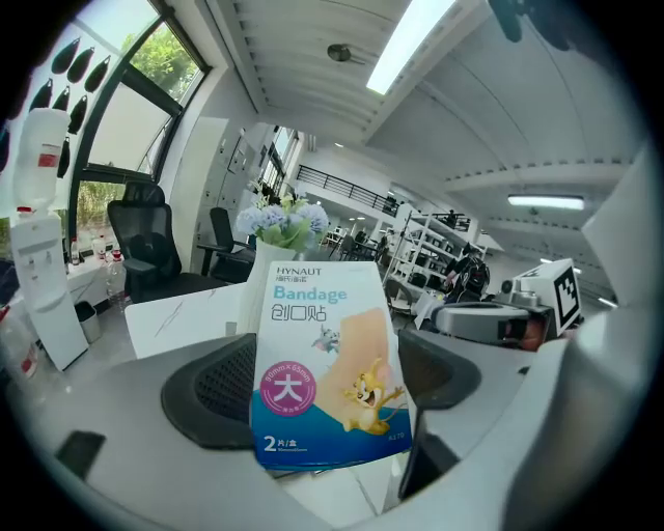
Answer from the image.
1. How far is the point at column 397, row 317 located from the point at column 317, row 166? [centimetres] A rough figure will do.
499cm.
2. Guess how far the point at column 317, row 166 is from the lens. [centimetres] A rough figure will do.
475cm.
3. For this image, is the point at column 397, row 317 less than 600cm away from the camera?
Yes.
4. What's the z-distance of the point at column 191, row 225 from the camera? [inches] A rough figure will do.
49in.
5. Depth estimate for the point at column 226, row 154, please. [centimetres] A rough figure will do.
129cm.
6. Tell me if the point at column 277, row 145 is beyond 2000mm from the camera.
Yes.
